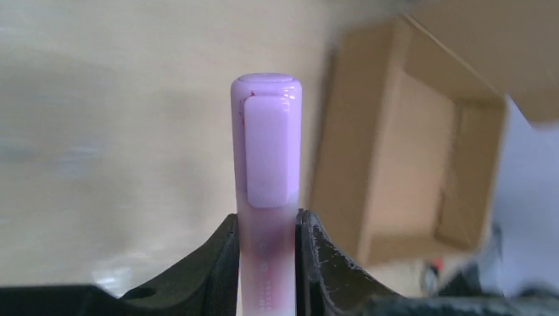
camera to point (334, 264) distance pls
Report lengths in cm.
By my estimate, point (334, 264) is 9.0 cm from the camera.
Roughly how much farther back than point (0, 51) is point (461, 95), in cm?
In this image, point (461, 95) is behind point (0, 51) by roughly 25.6 cm.
Which one is more distant from the lens: point (246, 293) or point (257, 29)?
Of point (246, 293) and point (257, 29), the camera is farther from point (257, 29).
Does the gap between the lens and point (321, 152) exceed 50 cm? (yes/no)
No
In this picture, how far from the camera is point (326, 47), in cm?
Point (326, 47) has a depth from the camera of 31.8 cm.
